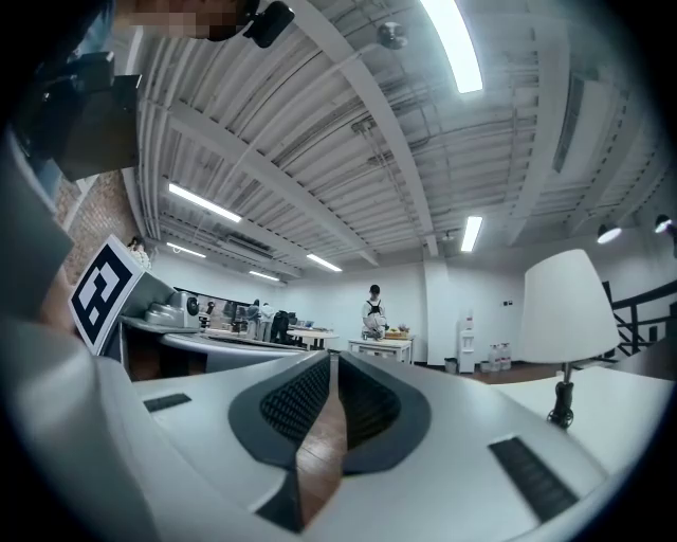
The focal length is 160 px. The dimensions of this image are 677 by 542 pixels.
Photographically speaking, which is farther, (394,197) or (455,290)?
(455,290)

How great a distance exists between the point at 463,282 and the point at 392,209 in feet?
7.080

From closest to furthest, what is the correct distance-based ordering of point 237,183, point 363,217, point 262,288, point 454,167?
point 454,167
point 237,183
point 363,217
point 262,288

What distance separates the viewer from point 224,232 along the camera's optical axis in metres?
3.384

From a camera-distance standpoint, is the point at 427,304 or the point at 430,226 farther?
the point at 427,304

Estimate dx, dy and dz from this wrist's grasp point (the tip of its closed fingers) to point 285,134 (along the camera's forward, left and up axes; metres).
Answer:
(1.319, 0.591, 1.557)

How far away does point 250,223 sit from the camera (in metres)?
3.000

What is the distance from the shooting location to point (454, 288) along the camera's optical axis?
2898mm

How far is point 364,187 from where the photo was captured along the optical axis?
2.163 m

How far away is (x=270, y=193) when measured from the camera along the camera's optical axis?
230.7cm

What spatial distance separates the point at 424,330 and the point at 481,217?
252.3cm

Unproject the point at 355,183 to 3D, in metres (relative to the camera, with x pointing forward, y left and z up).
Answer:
(2.104, -0.251, 1.216)

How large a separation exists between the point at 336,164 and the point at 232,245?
9.912 ft

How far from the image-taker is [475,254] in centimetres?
280.3

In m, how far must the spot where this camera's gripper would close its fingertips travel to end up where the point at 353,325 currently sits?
4.196

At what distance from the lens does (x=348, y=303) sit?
430.7 centimetres

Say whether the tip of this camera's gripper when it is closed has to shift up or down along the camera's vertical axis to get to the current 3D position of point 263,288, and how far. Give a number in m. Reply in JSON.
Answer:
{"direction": "down", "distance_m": 0.629}

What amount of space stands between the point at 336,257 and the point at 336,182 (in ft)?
8.804

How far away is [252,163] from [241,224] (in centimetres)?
165.8

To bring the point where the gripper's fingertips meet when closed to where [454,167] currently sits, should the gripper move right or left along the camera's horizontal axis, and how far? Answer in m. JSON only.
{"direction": "right", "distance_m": 1.497}

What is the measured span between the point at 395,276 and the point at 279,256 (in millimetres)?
3353

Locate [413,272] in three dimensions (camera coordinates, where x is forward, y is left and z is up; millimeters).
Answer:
(3610, -1794, -90)

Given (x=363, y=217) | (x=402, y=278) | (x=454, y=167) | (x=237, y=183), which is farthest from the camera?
(x=402, y=278)

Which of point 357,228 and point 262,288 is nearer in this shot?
point 357,228

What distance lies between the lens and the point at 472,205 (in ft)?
6.869

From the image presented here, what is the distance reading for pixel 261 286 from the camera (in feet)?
16.898

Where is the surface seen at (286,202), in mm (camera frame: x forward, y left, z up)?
(2525, 890, 1128)
